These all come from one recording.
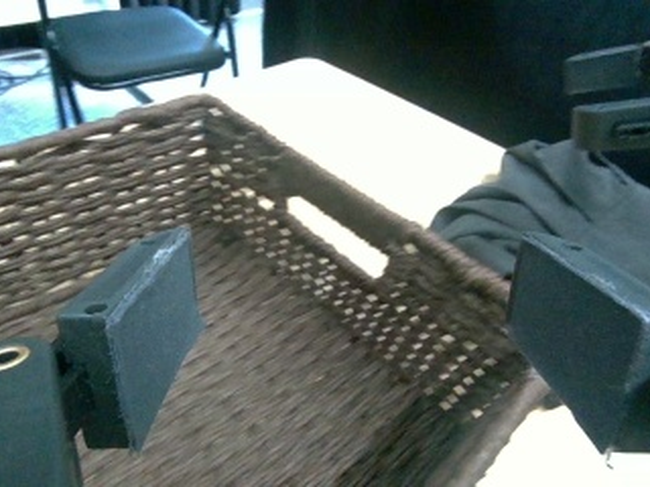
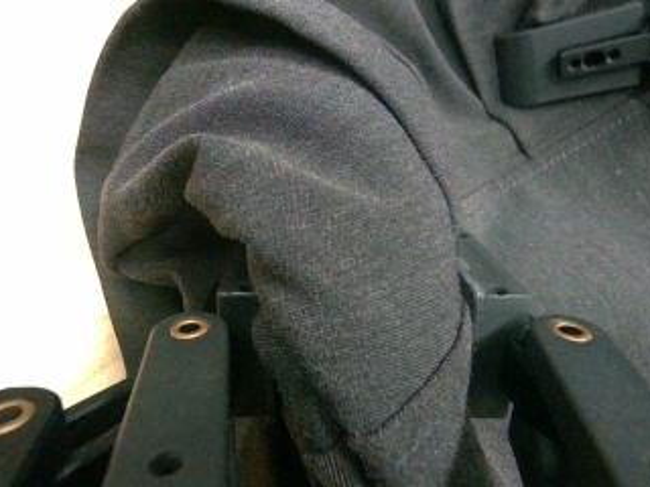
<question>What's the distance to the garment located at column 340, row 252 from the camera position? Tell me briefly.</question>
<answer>2.8 inches or so.</answer>
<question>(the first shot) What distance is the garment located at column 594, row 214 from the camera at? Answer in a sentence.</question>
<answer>It's 15.7 inches away.</answer>
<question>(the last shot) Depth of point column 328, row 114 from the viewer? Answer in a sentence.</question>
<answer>That's 3.0 inches.</answer>
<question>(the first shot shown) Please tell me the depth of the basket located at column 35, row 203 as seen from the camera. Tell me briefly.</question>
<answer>About 10.0 inches from the camera.</answer>
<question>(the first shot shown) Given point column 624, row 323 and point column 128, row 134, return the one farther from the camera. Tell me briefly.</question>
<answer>Looks like point column 128, row 134.</answer>
